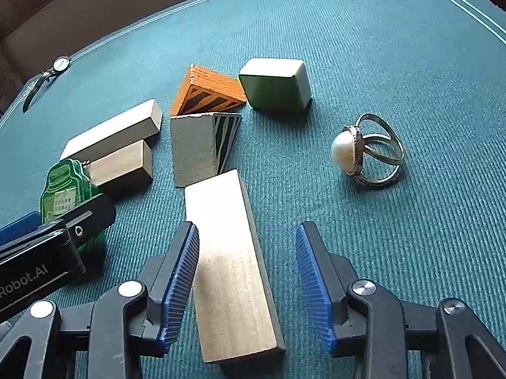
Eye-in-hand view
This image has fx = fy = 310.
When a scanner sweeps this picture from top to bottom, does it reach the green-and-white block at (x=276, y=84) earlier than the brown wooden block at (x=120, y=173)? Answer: yes
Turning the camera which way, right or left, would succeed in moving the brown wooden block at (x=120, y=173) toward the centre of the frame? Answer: left
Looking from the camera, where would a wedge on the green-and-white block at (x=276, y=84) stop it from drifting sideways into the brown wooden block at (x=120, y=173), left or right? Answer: left
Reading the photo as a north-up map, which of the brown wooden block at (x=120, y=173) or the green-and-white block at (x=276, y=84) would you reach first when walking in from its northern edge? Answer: the green-and-white block
